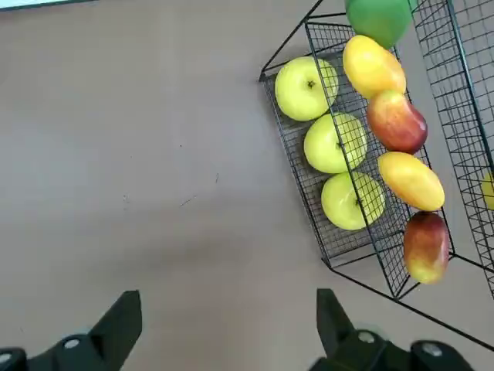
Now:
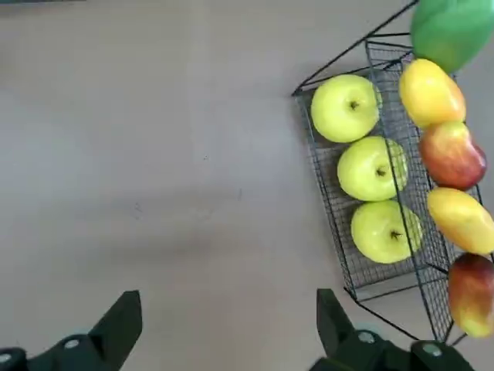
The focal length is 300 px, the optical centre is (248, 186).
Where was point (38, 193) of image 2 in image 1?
[27, 190]
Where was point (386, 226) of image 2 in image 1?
[350, 195]
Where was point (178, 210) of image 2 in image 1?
[160, 196]
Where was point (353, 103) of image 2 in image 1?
[310, 83]
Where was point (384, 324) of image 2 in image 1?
[361, 290]
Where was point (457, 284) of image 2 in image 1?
[409, 239]
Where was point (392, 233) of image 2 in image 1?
[356, 201]
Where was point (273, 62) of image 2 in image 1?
[238, 51]
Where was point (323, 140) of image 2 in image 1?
[289, 121]
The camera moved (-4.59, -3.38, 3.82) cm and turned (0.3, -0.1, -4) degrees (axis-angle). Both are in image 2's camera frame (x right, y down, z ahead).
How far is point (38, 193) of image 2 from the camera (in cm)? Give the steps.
Match in image 1: (27, 190)
Lens distortion: small
With the camera's turn undone = (27, 190) rotated by (-0.3, 0.1, 4) degrees = (28, 176)
Shift in y = 176 - 193 = -17 px
Pixels from centre = 176 - 186 = -10 px
Depth = (focal length × move down - pixels from centre × move ahead) / shift = (300 × (-3.38) - (-10) × 3.82) / (-17) = (-1014 - (-38.2)) / (-17) = -975.8 / (-17) = 57.4 cm
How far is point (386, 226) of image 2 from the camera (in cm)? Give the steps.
Match in image 1: (350, 195)
Lens distortion: small
With the camera's turn undone = (350, 195) rotated by (-0.3, 0.1, 4) degrees = (350, 204)
Shift in x = 350 - 386 = -36 px
Pixels from centre = 350 - 248 = 102 px
Depth = (focal length × move right - pixels from centre × move ahead) / shift = (300 × (-4.59) - 102 × 3.82) / (-36) = (-1377 - 389.64) / (-36) = -1766.64 / (-36) = 49.1 cm
